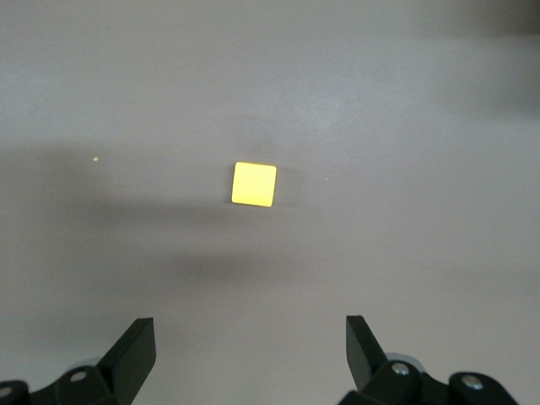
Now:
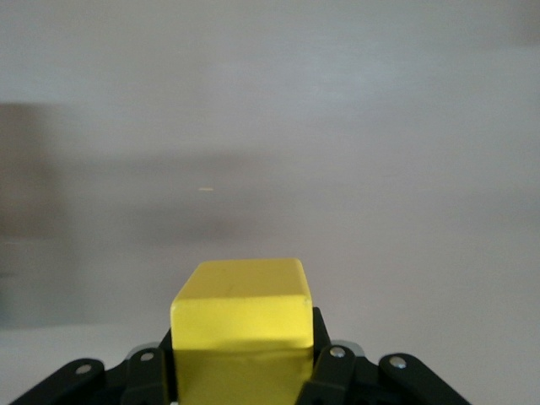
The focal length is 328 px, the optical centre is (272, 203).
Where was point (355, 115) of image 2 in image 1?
[253, 93]
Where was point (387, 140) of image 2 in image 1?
[286, 122]
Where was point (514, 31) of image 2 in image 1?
[410, 23]
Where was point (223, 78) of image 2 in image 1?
[118, 44]
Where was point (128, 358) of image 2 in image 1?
on the gripper
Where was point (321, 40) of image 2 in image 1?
[219, 15]
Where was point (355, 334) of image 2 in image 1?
[252, 340]
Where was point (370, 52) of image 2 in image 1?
[269, 30]
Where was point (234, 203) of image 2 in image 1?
[124, 179]
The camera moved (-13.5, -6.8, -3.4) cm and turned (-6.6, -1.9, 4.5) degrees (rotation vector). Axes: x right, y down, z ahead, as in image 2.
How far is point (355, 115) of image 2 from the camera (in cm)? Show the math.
Match in image 1: (253, 93)
Lens distortion: small
Without the rotation = (253, 93) rotated by (6.6, 1.9, -4.5) degrees = (253, 51)
Shift in x = 253 - 355 = -102 px
Pixels from centre = 253 - 272 = -19 px
Depth = (focal length * move right - pixels from centre * move ahead) / shift = (328 * (-13.5) - (-19) * (-3.4)) / (-102) = (-4428 - 64.6) / (-102) = -4492.6 / (-102) = 44.0 cm
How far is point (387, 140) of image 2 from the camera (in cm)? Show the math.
Match in image 1: (286, 122)
Lens distortion: small
Without the rotation = (286, 122) rotated by (6.6, 1.9, -4.5) degrees = (289, 79)
Shift in x = 289 - 387 = -98 px
Pixels from centre = 289 - 272 = 17 px
Depth = (focal length * move right - pixels from centre * move ahead) / shift = (328 * (-13.5) - 17 * (-3.4)) / (-98) = (-4428 - (-57.8)) / (-98) = -4370.2 / (-98) = 44.6 cm
